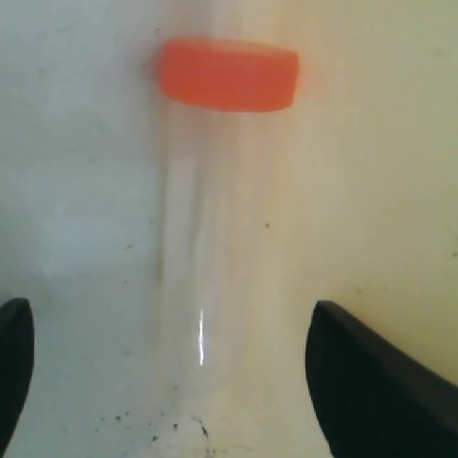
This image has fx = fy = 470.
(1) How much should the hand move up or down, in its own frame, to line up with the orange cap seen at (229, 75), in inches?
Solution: In the gripper's own frame, the vertical correction needed to align with the orange cap seen at (229, 75) is 2.5 inches up.
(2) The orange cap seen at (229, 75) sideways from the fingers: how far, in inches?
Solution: Relative to the jaws, the side-to-side position of the orange cap seen at (229, 75) is 0.5 inches to the right.
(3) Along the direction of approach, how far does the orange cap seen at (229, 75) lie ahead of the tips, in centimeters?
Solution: Along the gripper's pointing direction, the orange cap seen at (229, 75) lies ahead of the fingertips by 1.3 centimeters.
